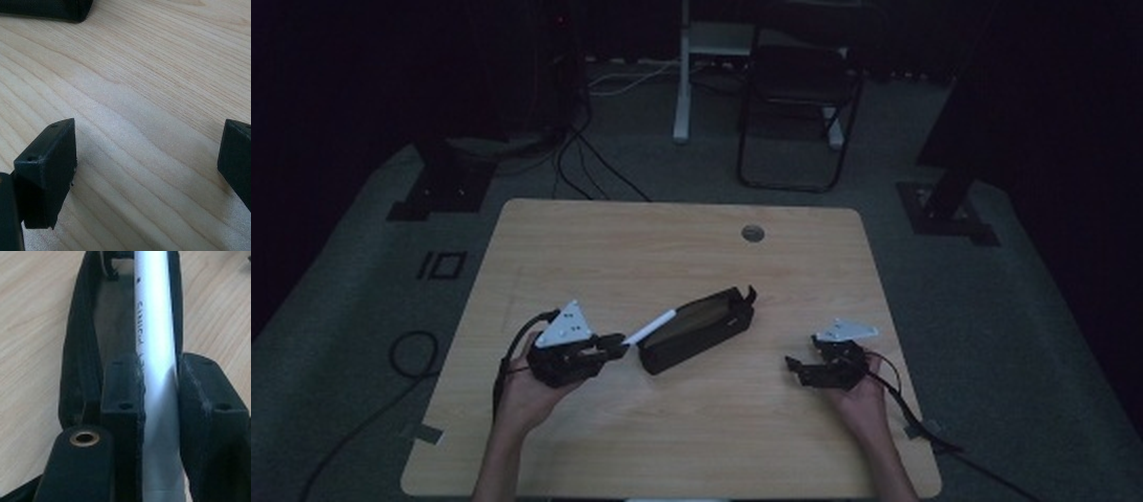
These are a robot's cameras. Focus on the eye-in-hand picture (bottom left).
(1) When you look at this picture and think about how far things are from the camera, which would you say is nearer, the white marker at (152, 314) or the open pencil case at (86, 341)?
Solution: The white marker.
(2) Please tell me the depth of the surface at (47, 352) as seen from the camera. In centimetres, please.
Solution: 28.4 cm.
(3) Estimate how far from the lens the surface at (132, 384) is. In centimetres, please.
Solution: 8.8 cm.
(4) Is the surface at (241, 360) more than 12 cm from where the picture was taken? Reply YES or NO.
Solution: YES.
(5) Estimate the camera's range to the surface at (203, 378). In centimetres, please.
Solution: 9.0 cm.
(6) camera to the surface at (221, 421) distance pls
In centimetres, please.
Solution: 7.6 cm.
